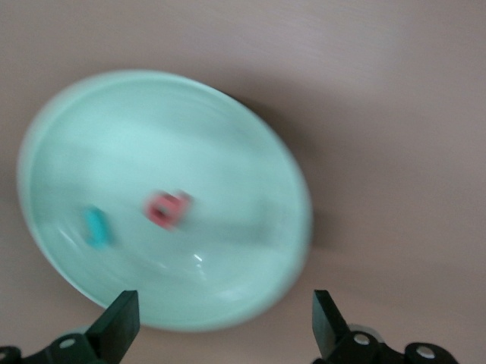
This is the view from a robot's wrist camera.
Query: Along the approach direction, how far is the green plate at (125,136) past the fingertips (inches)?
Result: 1.8 in
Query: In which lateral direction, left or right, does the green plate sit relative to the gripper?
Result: left
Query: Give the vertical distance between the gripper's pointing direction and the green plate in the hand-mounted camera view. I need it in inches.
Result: 3.6 in up
